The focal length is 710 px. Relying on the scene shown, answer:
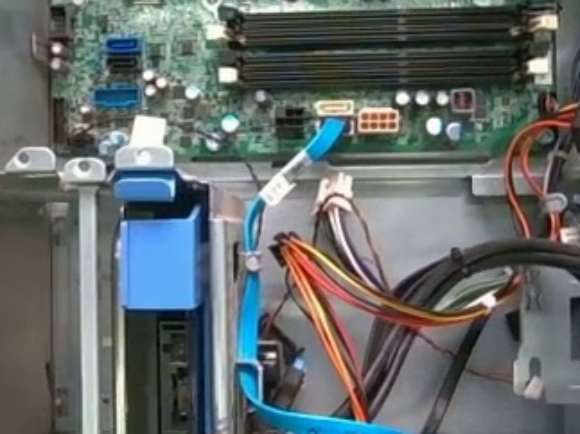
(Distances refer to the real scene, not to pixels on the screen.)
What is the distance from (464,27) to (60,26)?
0.194m

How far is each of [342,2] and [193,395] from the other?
213mm

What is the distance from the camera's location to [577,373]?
30.0 centimetres

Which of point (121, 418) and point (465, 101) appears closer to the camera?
point (121, 418)

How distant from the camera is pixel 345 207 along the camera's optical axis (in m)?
0.336

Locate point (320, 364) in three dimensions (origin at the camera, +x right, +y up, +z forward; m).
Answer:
(0.015, -0.073, 0.354)

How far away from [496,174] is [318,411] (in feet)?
0.473

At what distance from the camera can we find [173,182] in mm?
204

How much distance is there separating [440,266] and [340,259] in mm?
47

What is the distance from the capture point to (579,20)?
13.77 inches

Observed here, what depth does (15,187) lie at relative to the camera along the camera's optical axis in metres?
0.228

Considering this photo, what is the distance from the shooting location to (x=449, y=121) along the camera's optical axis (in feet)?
1.122

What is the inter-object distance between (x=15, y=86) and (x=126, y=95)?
5.5 cm

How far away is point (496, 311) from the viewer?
0.358 meters

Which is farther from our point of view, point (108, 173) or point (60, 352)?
point (60, 352)

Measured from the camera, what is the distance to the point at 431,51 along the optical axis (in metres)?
0.338

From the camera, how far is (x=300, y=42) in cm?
33.9

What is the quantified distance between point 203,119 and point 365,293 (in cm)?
12.1

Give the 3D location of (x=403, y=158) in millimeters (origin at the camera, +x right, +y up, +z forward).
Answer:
(55, 29, 352)

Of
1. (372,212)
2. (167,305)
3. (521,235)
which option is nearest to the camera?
(167,305)

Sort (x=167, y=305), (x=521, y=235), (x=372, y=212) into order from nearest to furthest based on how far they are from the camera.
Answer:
1. (x=167, y=305)
2. (x=521, y=235)
3. (x=372, y=212)

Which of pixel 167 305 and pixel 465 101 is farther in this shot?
pixel 465 101

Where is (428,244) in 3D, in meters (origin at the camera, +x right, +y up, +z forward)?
(0.067, -0.014, 0.354)
